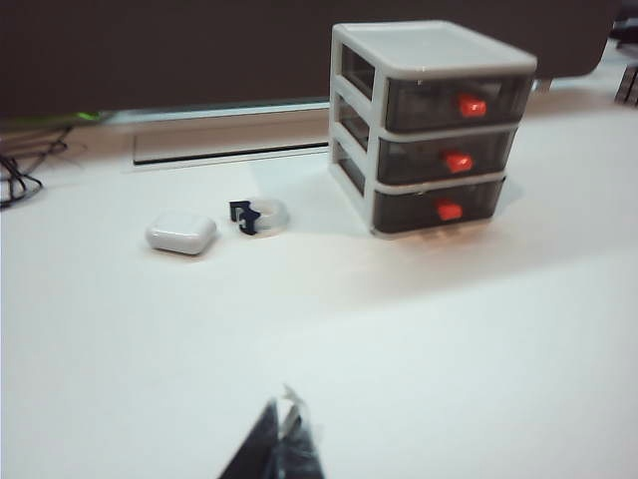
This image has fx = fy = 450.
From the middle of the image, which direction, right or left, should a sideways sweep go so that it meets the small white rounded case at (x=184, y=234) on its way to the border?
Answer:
Left.
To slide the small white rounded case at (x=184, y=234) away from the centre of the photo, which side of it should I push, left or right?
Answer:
Right.
